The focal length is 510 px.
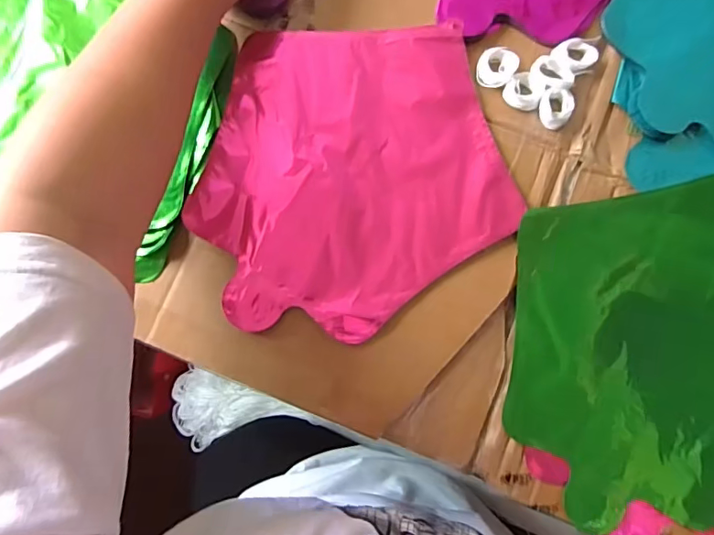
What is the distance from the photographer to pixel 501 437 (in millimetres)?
364

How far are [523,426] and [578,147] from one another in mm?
213

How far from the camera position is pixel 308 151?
38.3 centimetres

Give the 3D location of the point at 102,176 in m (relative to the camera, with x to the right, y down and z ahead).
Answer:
(-0.131, -0.047, 0.263)

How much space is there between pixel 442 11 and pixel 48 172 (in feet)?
1.011

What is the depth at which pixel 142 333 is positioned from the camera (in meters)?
0.364

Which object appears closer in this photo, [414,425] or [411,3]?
[414,425]

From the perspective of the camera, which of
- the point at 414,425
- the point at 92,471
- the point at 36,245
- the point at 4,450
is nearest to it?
the point at 4,450

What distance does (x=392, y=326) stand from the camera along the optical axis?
0.368m

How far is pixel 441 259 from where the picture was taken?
14.62 inches

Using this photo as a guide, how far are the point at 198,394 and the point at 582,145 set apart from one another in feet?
1.533

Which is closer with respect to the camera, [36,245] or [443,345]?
[36,245]

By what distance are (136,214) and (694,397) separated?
0.395 metres

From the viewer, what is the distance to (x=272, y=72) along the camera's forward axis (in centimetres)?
39.0

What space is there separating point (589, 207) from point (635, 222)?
0.035 m

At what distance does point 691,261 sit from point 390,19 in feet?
0.960

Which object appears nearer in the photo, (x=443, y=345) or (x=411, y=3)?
(x=443, y=345)

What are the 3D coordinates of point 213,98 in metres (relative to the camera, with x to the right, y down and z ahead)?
(-0.109, -0.128, 0.390)

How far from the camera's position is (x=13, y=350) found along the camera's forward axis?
19.9cm

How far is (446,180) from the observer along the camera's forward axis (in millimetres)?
381

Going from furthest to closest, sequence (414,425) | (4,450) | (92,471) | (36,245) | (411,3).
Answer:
(411,3) > (414,425) > (36,245) > (92,471) > (4,450)

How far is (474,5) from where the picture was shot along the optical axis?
400mm

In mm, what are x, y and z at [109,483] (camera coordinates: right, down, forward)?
(-105, 91, 217)
